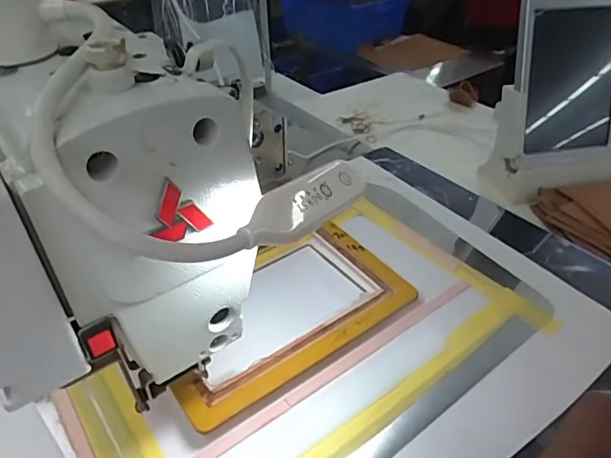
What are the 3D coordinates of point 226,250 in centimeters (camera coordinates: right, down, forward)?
(-3.5, 1.0, 21.5)

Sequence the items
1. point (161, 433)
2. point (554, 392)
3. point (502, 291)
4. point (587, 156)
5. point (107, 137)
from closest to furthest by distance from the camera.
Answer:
point (107, 137) → point (161, 433) → point (554, 392) → point (502, 291) → point (587, 156)

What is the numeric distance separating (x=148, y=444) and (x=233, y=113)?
0.259 meters

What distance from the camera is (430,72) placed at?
2166 millimetres

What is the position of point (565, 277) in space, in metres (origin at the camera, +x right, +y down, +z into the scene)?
(0.263, 0.049, 0.493)

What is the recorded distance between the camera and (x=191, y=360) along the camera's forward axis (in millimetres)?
313

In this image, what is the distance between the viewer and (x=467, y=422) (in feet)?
1.236

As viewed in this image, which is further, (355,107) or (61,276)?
(355,107)

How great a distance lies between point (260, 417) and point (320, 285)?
0.523 ft

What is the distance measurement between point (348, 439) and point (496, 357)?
15.2cm

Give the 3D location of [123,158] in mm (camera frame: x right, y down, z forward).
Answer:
(-80, -31, 212)

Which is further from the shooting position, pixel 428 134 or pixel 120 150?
pixel 428 134

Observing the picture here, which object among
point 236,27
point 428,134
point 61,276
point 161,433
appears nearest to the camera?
point 61,276

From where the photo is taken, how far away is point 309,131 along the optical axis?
0.767 m

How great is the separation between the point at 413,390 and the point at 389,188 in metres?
0.293

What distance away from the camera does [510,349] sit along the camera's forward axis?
0.426m

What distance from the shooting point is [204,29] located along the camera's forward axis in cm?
105.5

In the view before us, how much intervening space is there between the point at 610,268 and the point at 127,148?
0.500 meters

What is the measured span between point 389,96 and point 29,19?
75.2 centimetres

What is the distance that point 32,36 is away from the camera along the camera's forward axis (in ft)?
0.808

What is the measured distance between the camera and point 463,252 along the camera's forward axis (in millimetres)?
519

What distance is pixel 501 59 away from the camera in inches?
83.35

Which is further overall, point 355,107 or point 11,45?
point 355,107
